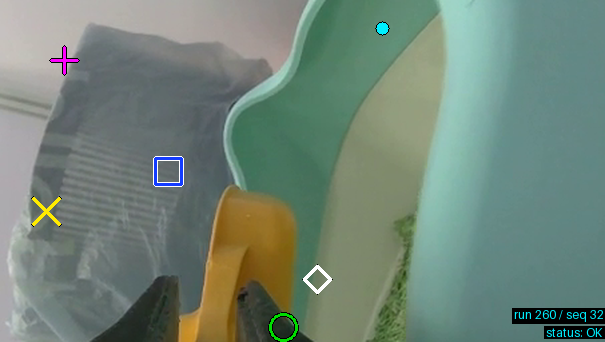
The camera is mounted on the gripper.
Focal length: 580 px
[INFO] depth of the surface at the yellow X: 37.5 cm
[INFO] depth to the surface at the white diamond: 41.8 cm
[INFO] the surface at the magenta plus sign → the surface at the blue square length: 53.8 cm
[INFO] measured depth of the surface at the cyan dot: 33.3 cm
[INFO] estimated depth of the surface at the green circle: 10.5 cm
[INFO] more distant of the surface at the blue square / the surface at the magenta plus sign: the surface at the magenta plus sign
